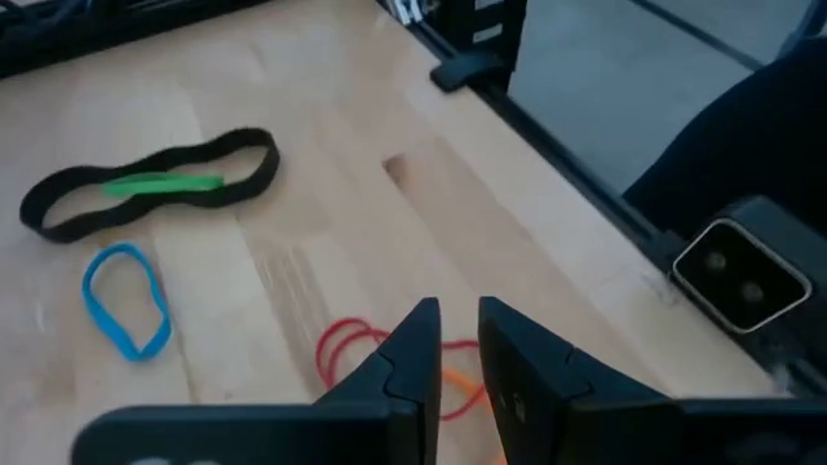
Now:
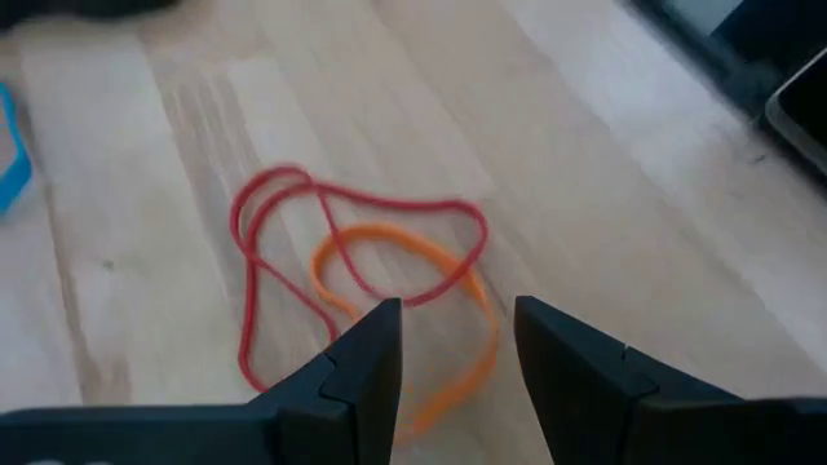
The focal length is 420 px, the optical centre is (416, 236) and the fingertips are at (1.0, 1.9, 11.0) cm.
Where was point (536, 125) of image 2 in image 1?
[520, 280]
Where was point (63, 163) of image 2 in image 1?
[189, 320]
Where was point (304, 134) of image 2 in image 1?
[360, 294]
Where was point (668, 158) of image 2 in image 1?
[613, 302]
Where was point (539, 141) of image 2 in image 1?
[523, 292]
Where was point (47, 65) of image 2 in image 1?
[173, 244]
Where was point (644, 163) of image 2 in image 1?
[596, 306]
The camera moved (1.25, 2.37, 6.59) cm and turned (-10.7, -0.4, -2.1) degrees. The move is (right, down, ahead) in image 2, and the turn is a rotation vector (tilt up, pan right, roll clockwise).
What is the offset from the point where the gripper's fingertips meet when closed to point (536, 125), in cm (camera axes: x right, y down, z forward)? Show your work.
Same point in image 1: (520, 280)
Lens distortion: small
With the camera's turn undone = (520, 280) rotated by (10.7, 0.4, 2.1) degrees = (523, 205)
Parallax in y = 205 - 125 = 80 px
Pixels from centre = 205 - 236 = -31 px
Depth = (focal length · move down - pixels from centre · move ahead) / parallax = (420 · 2.37 - (-31) · 6.59) / 80 = (995.4 - (-204.29)) / 80 = 1199.69 / 80 = 15.0 cm
Right of the camera = (x - centre x) · depth / focal length = (536 - 416) · 15.0 / 420 = 4.3 cm
Down from the camera = (y - centre y) · depth / focal length = (125 - 236) · 15.0 / 420 = -4.0 cm
Offset = (right, down, depth) - fingertips = (4.3, -4.0, 15.0) - (1.0, 1.9, 11.0) = (3.3, -5.9, 4.0) cm
Is that point where the fingertips would close? no
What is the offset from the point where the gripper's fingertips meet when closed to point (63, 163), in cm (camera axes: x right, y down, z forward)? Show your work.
Same point in image 1: (189, 320)
Lens distortion: small
With the camera's turn undone = (189, 320) rotated by (10.7, 0.4, 2.1) degrees = (195, 232)
Parallax in x = 195 - 63 = 132 px
Pixels from centre = 195 - 416 = -221 px
Depth = (focal length · move right - pixels from centre · move ahead) / parallax = (420 · 1.25 - (-221) · 6.59) / 132 = (525 - (-1456.39)) / 132 = 1981.39 / 132 = 15.0 cm
Right of the camera ≈ -12.8 cm
Down from the camera ≈ -2.7 cm
Offset = (right, down, depth) - fingertips = (-12.8, -2.7, 15.0) - (1.0, 1.9, 11.0) = (-13.8, -4.6, 4.0) cm
Is that point where the fingertips would close? no
